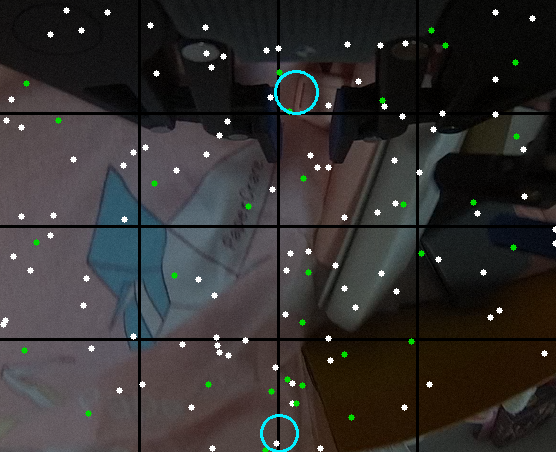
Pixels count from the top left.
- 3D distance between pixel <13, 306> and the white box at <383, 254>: 17 centimeters
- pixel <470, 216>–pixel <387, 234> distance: 8 centimeters
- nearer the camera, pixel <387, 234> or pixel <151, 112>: pixel <151, 112>
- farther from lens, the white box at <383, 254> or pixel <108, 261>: the white box at <383, 254>
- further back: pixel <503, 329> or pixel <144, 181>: pixel <503, 329>
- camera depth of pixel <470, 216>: 21 centimeters
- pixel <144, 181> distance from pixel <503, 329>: 24 centimeters
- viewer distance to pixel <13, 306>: 10 centimeters
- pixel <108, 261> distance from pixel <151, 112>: 7 centimeters
